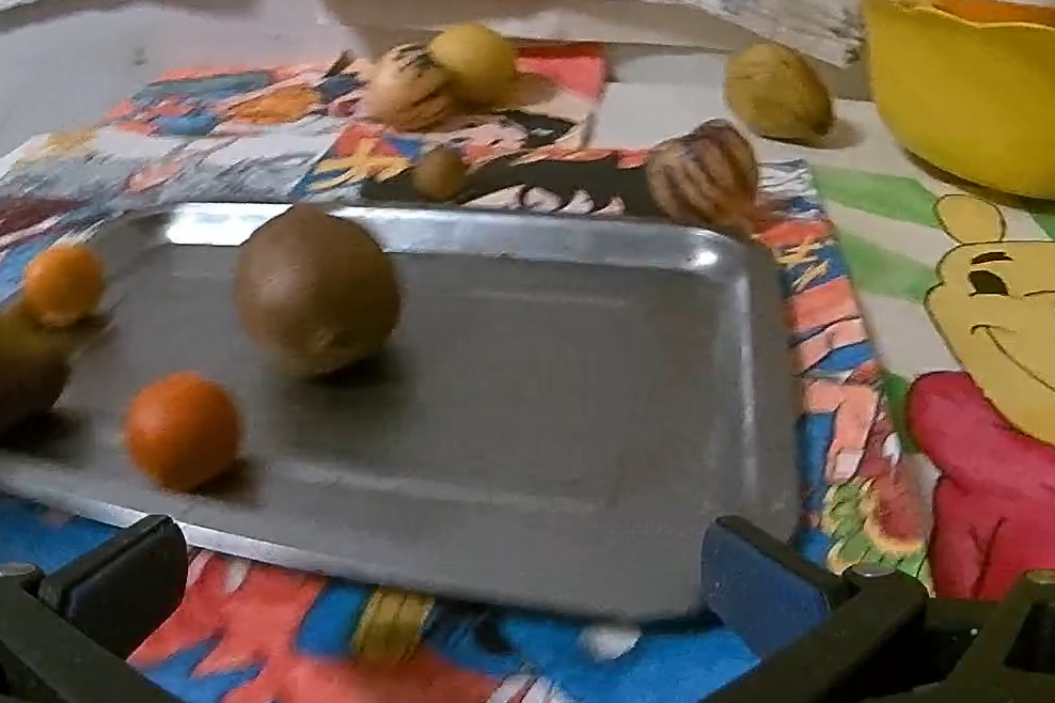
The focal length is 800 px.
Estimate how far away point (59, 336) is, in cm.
30.5
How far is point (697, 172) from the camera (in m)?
0.31
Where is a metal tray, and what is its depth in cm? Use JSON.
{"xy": [580, 392], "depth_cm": 24.6}
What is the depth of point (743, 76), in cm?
42.7
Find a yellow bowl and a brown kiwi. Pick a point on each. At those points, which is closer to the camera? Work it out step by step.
Yellow bowl: at (1007, 107), depth: about 30.6 cm
Brown kiwi: at (313, 281), depth: about 24.5 cm
Compare the depths: 24.5 < 30.6
Closer: brown kiwi
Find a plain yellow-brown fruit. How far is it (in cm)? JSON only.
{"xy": [775, 93], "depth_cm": 41.5}
